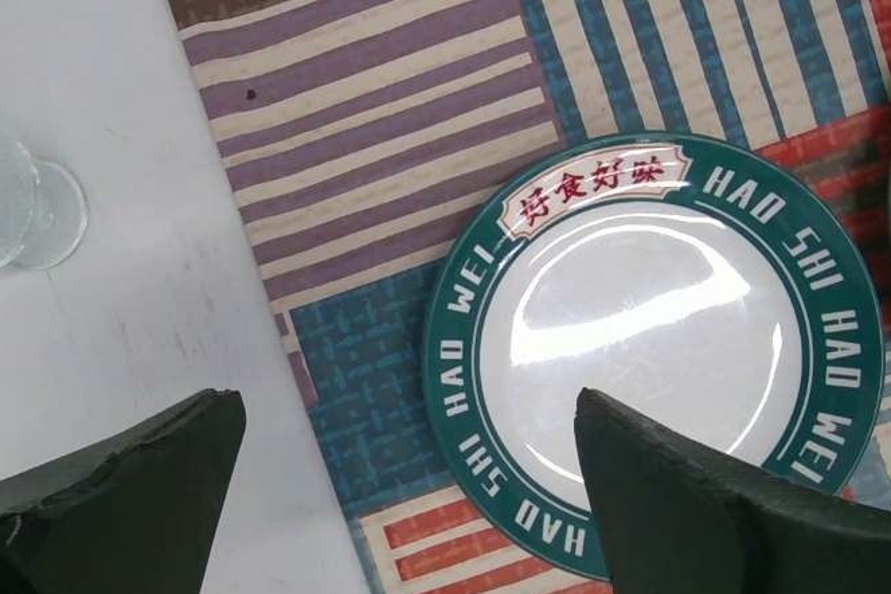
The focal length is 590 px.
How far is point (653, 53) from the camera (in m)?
0.27
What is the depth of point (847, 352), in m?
0.26
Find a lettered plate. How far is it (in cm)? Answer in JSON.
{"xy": [656, 276], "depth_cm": 26.9}
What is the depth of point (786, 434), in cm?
26.4
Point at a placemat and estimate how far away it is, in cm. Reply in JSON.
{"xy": [383, 101], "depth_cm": 27.9}
